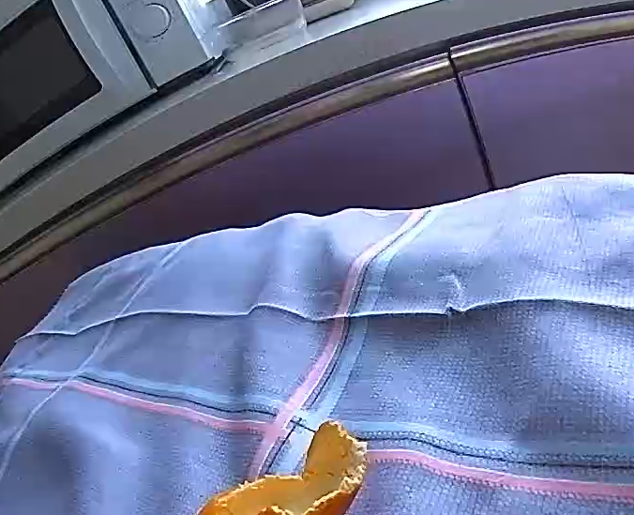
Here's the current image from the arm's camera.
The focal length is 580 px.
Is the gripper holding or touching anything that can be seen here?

Nothing that can be seen

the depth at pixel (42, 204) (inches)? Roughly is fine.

About 24in.

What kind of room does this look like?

A kitchen

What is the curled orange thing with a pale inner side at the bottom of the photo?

It looks like a piece of orange peel.

